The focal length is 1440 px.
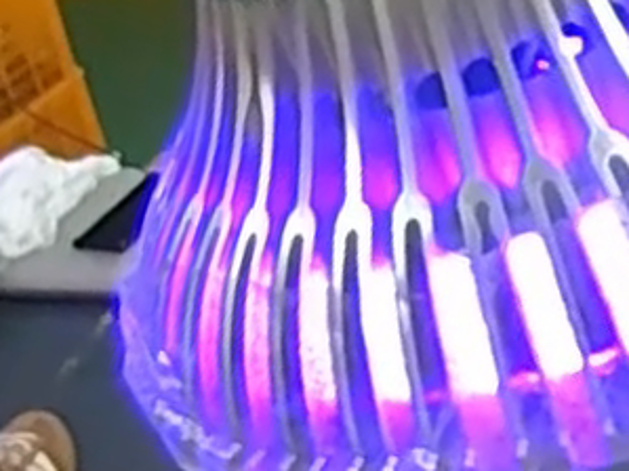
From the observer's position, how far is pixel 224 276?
183 mm

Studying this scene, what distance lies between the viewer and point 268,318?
0.599ft

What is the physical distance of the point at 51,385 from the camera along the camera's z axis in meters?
1.51

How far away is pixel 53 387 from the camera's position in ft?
4.96

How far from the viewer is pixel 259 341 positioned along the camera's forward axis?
0.602 ft
